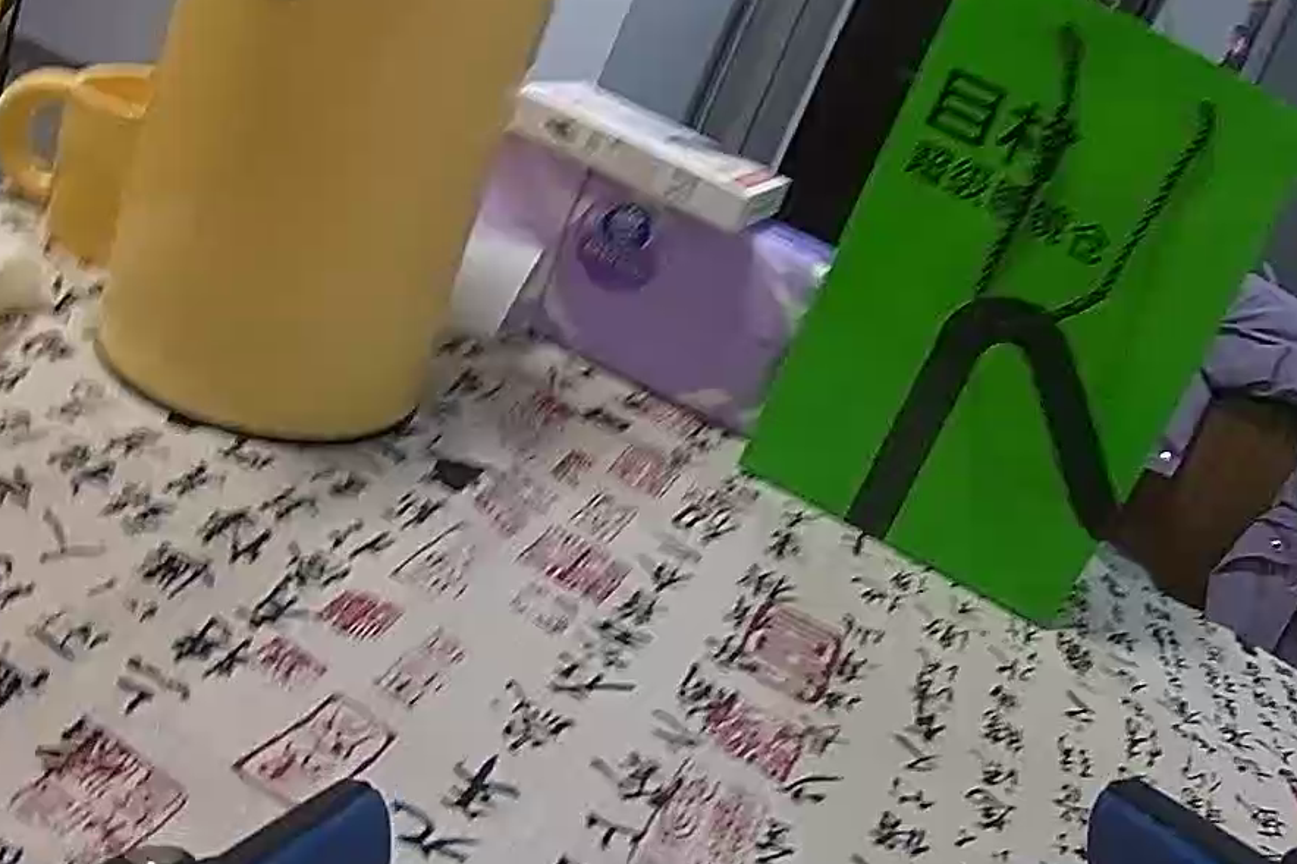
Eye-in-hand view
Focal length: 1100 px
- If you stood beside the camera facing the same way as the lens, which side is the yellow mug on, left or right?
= left
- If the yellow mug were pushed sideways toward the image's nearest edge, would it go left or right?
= left
